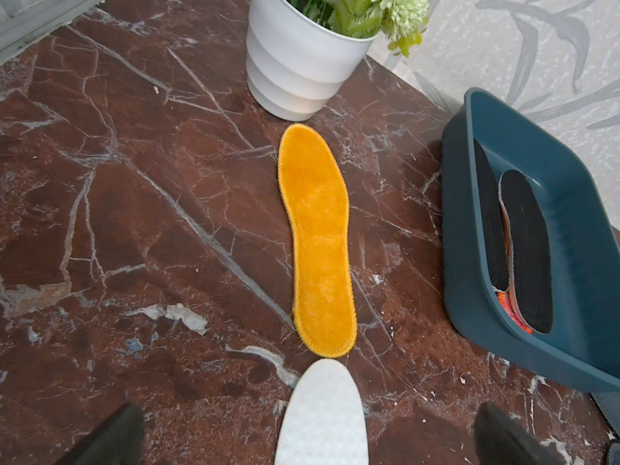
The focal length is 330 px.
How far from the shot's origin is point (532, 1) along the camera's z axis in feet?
1.494

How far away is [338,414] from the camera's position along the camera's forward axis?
247mm

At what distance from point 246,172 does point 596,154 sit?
0.630m

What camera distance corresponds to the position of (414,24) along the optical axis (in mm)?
304

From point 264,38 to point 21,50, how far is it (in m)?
0.208

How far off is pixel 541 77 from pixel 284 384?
1.899ft

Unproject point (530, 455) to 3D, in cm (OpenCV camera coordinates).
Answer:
(4.9, 4.6, 7.1)

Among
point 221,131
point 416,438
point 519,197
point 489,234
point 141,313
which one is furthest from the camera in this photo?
point 519,197

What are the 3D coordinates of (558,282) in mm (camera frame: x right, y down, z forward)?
(348, 66, 454)

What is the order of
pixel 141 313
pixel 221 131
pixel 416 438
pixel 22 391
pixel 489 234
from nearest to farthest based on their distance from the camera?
pixel 22 391 < pixel 141 313 < pixel 416 438 < pixel 221 131 < pixel 489 234

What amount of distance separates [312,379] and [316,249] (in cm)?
10.7

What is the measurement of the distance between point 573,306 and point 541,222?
0.112 m

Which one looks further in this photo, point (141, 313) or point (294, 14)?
point (294, 14)

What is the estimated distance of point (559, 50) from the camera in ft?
1.595

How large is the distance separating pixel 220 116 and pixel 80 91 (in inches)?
4.69

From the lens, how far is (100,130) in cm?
27.7

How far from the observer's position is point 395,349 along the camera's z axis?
299mm

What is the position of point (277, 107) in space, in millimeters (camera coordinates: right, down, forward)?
(-35, -127, 358)

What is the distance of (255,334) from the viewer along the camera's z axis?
25.3cm

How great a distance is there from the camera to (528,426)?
0.323 meters

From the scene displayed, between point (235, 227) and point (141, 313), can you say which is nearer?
point (141, 313)

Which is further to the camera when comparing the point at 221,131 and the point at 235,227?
the point at 221,131

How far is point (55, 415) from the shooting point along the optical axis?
0.186 m
